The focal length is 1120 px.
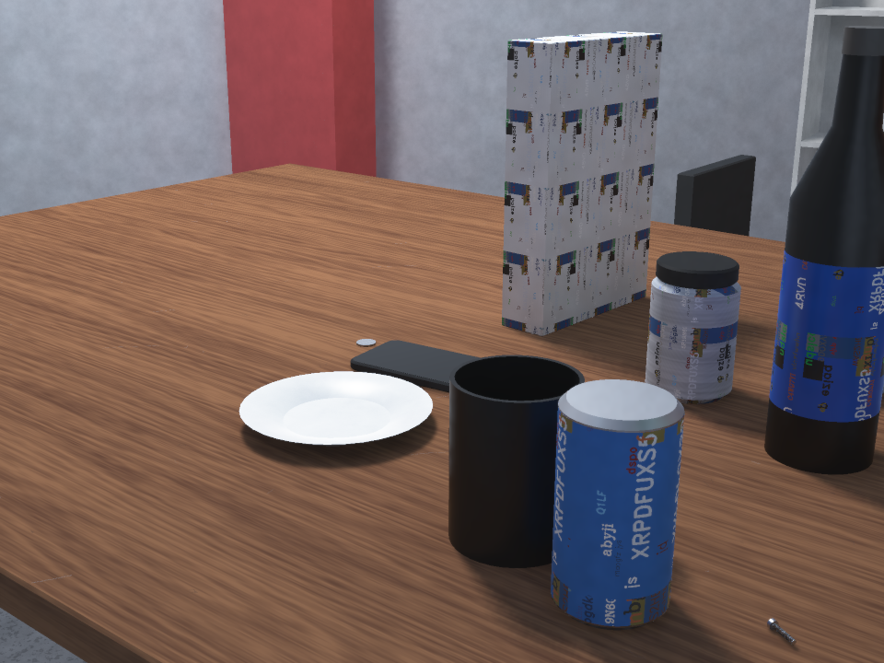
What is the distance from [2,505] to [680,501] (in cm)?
44.8

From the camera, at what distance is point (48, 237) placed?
1.443 metres

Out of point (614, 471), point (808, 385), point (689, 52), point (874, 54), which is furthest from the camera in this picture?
point (689, 52)

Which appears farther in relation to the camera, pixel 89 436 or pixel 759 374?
pixel 759 374

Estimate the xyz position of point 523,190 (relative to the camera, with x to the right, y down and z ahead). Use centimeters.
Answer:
(7.6, -13.2, 104.4)

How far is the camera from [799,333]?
0.768 m

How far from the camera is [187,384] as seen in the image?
94.6 cm

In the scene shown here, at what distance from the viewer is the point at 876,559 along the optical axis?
67.4 cm

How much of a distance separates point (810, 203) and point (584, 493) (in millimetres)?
290

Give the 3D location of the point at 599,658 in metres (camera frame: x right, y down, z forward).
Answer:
(0.081, 0.169, 0.577)

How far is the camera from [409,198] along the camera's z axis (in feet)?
5.529

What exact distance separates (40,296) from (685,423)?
2.309 feet

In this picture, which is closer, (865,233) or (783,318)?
(865,233)

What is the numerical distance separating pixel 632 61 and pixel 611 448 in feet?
2.019

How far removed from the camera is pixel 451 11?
355.0cm

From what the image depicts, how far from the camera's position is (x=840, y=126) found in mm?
738

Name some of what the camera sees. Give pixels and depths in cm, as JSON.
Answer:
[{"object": "can", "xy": [615, 502], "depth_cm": 57.4}, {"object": "box", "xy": [577, 176], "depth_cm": 105.6}]

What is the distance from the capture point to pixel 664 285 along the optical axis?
893 mm
